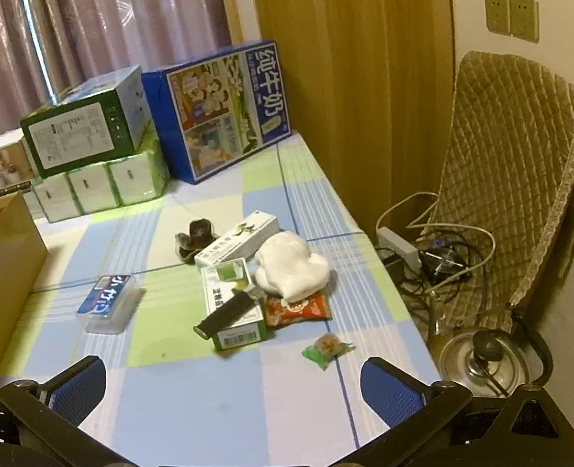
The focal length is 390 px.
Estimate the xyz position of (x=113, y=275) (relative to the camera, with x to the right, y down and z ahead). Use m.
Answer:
(-0.228, 0.054, 0.480)

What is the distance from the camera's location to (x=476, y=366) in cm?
49.8

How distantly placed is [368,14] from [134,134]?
23.65 inches

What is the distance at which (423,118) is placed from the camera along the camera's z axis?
3.252 ft

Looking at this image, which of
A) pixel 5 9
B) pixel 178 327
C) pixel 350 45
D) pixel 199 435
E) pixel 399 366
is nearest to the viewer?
pixel 199 435

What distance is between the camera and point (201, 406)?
33.9cm

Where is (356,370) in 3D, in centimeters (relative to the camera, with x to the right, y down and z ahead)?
(6.9, 13.0, 35.9)

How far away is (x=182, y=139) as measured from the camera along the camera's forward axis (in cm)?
68.1

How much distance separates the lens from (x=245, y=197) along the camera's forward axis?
66.9 cm

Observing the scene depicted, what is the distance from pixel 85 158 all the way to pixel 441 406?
2.340ft

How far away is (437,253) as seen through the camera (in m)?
0.956

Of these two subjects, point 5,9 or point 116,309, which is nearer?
point 116,309

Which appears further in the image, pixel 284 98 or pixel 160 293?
pixel 284 98

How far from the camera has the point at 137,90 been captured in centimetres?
72.8

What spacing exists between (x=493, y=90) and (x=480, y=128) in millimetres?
99

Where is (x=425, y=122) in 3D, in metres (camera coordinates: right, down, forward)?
(0.380, -0.303, 0.997)

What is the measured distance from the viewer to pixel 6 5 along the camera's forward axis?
3.822 ft

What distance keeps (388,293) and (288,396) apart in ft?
0.572

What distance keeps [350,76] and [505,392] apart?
0.746 meters

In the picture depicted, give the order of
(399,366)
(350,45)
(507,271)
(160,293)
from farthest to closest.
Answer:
(350,45) → (507,271) → (160,293) → (399,366)

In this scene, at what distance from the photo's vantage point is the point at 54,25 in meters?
1.267

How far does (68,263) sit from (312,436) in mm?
481

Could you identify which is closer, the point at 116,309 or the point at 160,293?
the point at 116,309
